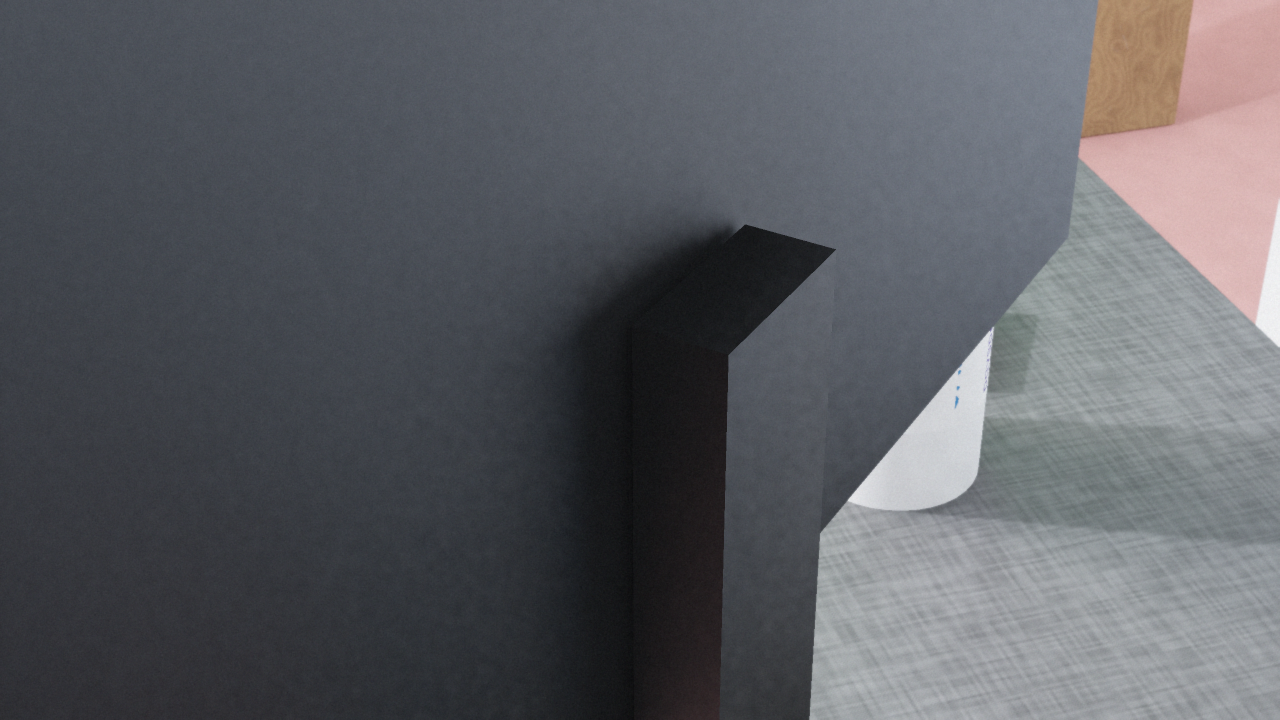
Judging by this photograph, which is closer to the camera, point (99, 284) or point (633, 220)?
point (99, 284)

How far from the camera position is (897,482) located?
86.3 centimetres

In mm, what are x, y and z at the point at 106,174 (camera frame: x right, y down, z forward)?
(-79, -27, 301)

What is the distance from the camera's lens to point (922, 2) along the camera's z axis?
57.4 centimetres

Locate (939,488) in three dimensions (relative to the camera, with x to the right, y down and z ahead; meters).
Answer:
(0.128, 0.055, 0.869)

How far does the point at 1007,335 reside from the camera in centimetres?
98.9

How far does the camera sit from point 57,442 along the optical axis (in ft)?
1.010

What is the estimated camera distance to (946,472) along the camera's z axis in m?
0.866

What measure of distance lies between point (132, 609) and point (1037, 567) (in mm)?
562

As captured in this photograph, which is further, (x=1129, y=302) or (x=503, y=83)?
(x=1129, y=302)

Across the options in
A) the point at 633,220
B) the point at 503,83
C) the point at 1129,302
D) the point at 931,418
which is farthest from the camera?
the point at 1129,302

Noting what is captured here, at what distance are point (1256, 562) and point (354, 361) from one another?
1.855 feet

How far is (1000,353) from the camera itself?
97.5 cm

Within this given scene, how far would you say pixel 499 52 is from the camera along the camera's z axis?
38.6 centimetres

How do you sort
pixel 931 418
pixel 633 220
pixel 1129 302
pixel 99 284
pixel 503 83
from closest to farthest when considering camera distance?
pixel 99 284 → pixel 503 83 → pixel 633 220 → pixel 931 418 → pixel 1129 302

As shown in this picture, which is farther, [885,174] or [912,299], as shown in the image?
[912,299]

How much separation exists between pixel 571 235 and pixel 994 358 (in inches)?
22.49

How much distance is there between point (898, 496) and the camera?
86.7cm

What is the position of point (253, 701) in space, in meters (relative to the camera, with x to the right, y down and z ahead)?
(-0.071, 0.063, 0.374)

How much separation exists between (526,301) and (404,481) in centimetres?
4.8

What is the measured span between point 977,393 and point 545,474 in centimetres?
43.7

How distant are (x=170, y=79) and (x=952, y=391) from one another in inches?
22.61

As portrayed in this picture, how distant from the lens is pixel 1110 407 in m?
0.936
